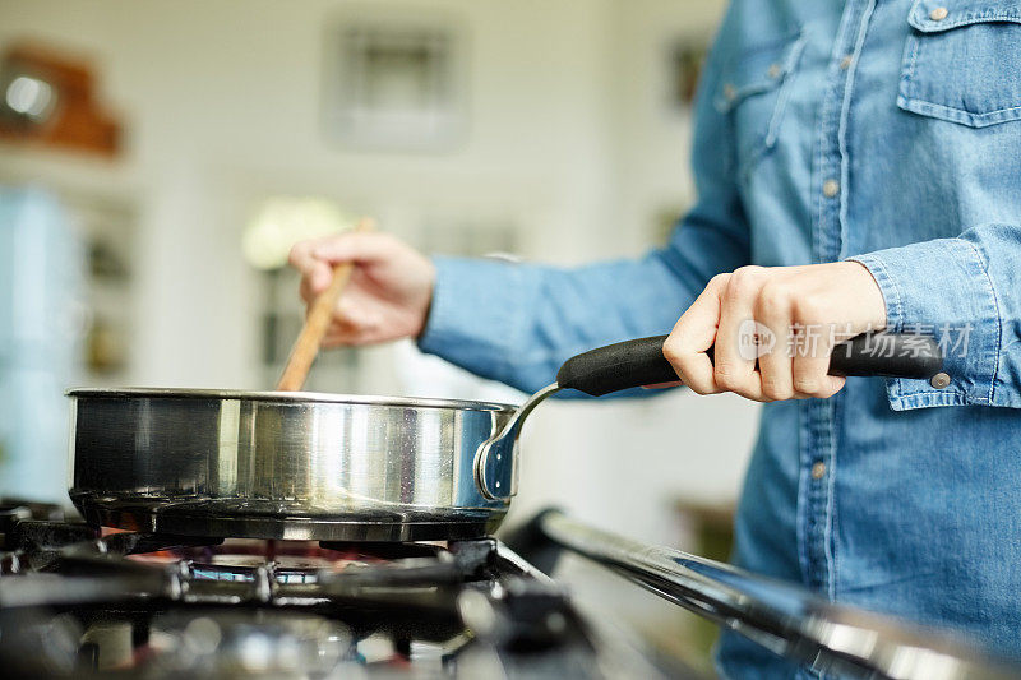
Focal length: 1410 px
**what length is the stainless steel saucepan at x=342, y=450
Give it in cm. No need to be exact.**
Approximately 42 centimetres.

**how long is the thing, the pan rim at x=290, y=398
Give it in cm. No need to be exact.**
It measures roughly 21 centimetres.

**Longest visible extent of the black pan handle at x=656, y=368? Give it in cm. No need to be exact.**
I'd say 18 centimetres.

